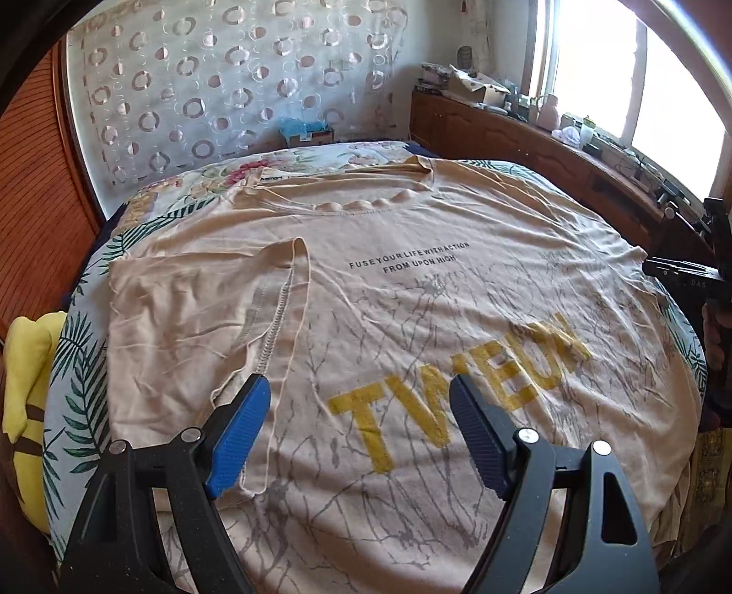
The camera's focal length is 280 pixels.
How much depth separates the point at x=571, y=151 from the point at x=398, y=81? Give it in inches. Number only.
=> 27.4
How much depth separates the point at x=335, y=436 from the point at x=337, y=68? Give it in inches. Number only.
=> 48.8
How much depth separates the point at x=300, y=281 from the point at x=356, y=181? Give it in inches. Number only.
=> 3.8
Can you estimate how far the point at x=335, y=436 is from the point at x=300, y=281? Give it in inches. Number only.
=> 4.2
